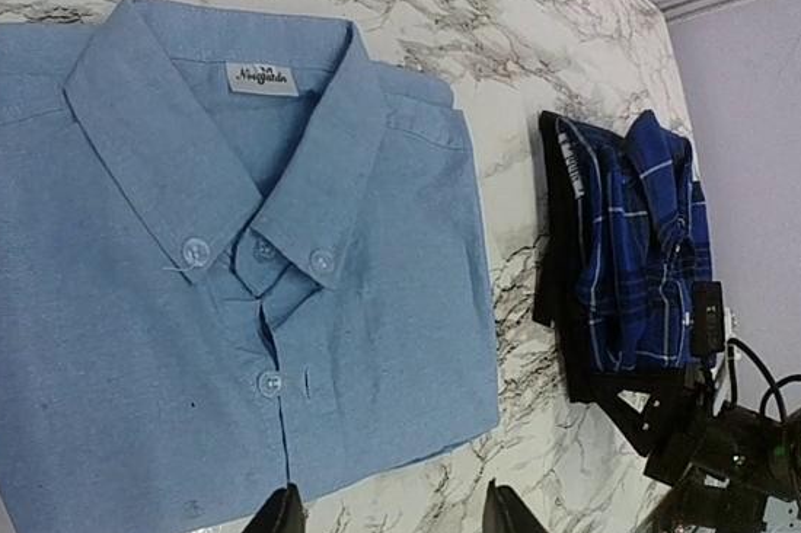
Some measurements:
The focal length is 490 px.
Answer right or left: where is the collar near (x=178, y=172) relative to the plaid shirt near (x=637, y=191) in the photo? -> left
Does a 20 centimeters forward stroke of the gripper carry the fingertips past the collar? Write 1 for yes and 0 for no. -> 1
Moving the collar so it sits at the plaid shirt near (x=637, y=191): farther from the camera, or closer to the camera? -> farther
